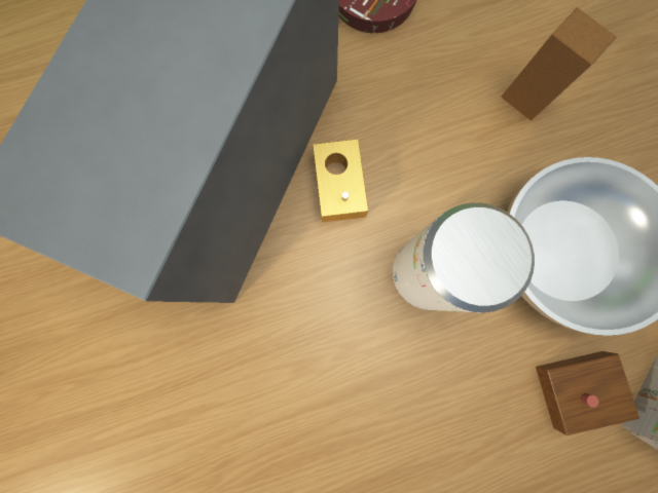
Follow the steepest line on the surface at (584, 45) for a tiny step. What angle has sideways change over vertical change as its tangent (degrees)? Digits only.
90
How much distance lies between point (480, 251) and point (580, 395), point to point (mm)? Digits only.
186
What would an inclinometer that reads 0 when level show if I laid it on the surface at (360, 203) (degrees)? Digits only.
0
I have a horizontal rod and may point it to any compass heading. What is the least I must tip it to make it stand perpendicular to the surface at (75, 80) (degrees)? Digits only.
90
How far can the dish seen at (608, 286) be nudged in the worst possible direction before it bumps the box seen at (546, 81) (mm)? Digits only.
55
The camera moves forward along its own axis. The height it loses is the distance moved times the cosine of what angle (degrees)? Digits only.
9
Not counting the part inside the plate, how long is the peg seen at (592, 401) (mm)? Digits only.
8
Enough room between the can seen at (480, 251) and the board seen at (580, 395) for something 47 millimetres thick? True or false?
True.
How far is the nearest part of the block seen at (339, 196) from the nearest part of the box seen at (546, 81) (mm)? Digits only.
150
